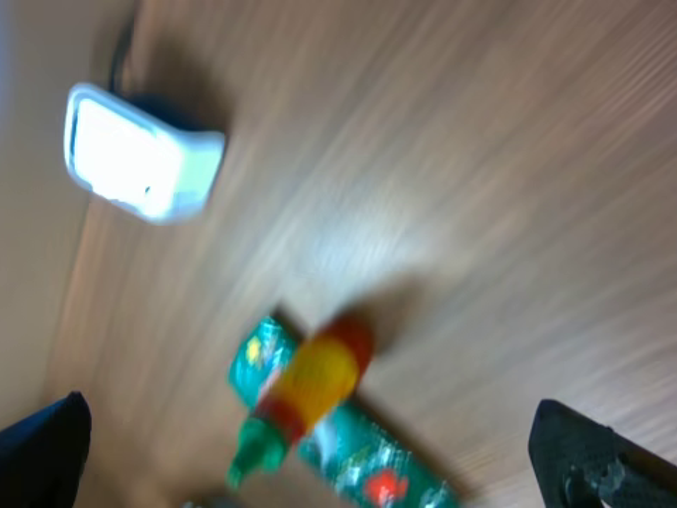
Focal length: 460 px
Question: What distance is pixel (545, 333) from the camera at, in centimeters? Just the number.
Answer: 35.9

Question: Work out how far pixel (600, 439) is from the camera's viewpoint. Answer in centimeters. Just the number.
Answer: 7.7

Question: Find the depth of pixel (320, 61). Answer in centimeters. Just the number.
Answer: 36.1

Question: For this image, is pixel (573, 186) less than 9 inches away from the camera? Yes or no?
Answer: no

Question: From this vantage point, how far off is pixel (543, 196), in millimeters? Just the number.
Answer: 323

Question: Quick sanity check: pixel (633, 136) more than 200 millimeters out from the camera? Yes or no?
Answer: yes

